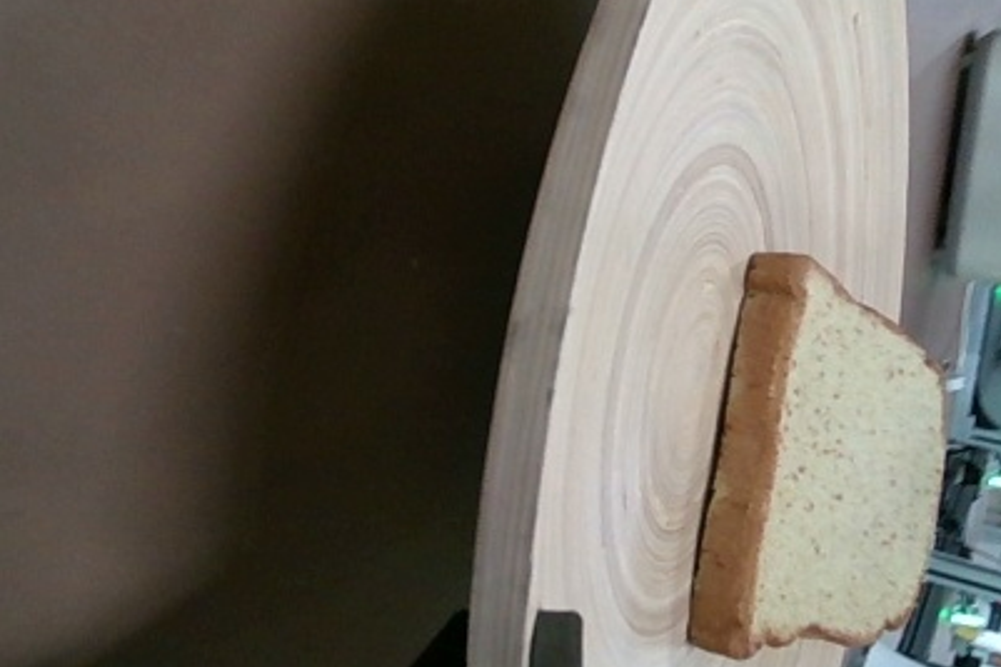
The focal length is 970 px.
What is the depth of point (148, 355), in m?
0.138
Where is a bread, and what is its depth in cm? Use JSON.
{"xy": [817, 465], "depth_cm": 28.9}
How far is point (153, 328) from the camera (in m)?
0.138
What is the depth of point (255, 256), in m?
0.155
